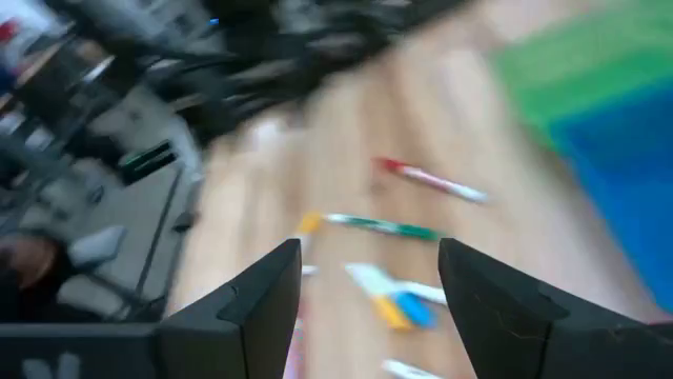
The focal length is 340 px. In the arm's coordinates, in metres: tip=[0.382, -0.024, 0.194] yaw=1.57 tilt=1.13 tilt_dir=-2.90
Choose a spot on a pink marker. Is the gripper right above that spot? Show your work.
Pink marker: at (398, 167)
Going straight down, the gripper lands: below the image
Offset right in the image ≈ -0.035 m
Offset up in the image ≈ 0.226 m
Image right, in the arm's axes = (cos(yaw), sin(yaw)) = (cos(1.57), sin(1.57)) = (0.001, 1.000)
Image up, in the arm's axes = (-sin(yaw), cos(yaw)) = (-1.000, 0.001)
Move = offset right × image right + offset up × image up = -0.035 × (0.001, 1.000) + 0.226 × (-1.000, 0.001) = (-0.226, -0.035) m
New position = tip + move = (0.382, -0.024) + (-0.226, -0.035) = (0.156, -0.059) m
Distance to move = √((-0.226)² + (-0.035)²) = 0.229 m
Lined up (within 0.02 m)? 0.229 ≥ 0.02, so no
